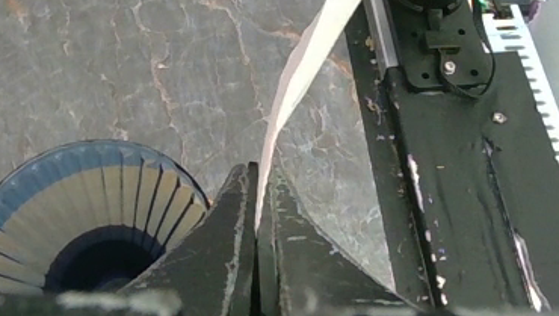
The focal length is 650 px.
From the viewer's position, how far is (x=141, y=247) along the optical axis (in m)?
0.30

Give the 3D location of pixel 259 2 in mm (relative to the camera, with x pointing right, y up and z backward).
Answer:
(-18, 133, -547)

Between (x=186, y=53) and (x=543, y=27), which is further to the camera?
(x=543, y=27)

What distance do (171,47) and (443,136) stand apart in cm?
22.4

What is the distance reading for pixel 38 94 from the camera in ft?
1.62

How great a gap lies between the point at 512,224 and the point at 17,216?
0.34 m

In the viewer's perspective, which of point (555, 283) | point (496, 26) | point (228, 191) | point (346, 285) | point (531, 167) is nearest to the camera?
point (346, 285)

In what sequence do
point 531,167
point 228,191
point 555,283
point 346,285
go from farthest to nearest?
point 531,167
point 555,283
point 228,191
point 346,285

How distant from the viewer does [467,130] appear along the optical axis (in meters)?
0.50

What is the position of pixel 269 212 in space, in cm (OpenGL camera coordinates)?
(-0.2, -0.9, -11.0)

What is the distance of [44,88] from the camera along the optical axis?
496mm

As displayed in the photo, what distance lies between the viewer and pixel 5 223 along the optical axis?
258mm

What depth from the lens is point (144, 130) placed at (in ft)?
1.60

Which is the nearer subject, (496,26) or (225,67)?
(225,67)

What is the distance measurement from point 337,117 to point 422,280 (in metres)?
0.13

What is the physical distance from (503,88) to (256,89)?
0.20 meters

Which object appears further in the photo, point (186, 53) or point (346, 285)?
point (186, 53)

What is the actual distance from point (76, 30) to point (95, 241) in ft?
0.90

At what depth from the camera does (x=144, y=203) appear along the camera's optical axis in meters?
0.28

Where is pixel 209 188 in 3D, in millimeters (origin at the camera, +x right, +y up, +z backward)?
(-51, -21, -470)

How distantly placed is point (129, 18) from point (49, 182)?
293mm

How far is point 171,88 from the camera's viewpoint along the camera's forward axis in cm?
50.4

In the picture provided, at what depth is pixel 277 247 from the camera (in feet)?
0.31
